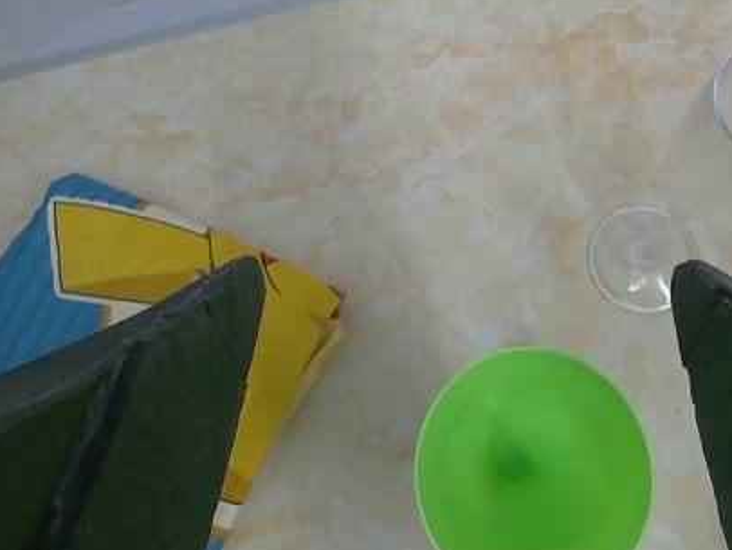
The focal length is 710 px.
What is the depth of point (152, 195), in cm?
45.1
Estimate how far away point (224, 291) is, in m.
0.129
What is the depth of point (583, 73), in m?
0.483
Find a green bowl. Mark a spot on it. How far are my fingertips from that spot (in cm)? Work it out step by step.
Where the fingertips would meet: at (468, 279), depth ≈ 14.9 cm
Green bowl: at (532, 462), depth ≈ 27.2 cm
Forward = object depth - fingertip depth = 27.2 - 14.9 = 12.3 cm
Right of the fingertips ≈ 2.6 cm
Down from the fingertips ≈ 8.7 cm
Straight-line distance = sqrt(forward^2 + right^2 + down^2) = sqrt(12.3^2 + 2.6^2 + 8.7^2) = 15.3 cm
